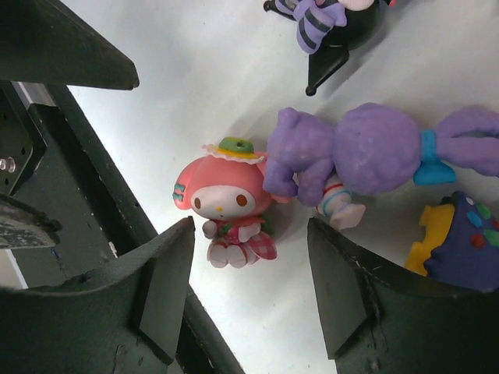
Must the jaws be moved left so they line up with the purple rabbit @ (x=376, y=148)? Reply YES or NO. NO
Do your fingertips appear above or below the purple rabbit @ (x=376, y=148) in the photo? below
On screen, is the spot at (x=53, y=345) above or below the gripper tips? below
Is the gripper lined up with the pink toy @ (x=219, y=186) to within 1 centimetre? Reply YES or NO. NO
